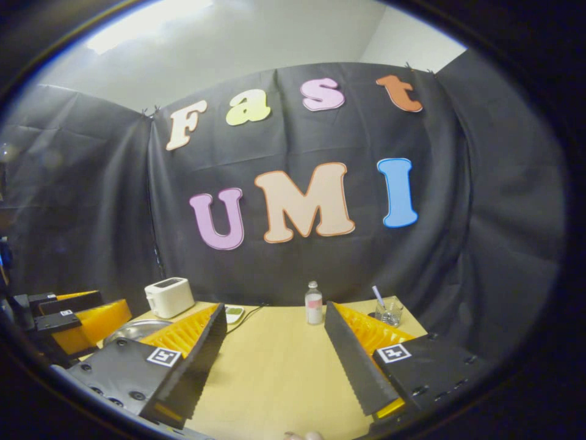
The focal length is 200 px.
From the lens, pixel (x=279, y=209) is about 32 inches away.
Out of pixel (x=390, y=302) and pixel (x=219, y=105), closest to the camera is pixel (x=390, y=302).
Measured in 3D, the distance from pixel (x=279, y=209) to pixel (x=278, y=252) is 8 inches.
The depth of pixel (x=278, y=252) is 32 inches.
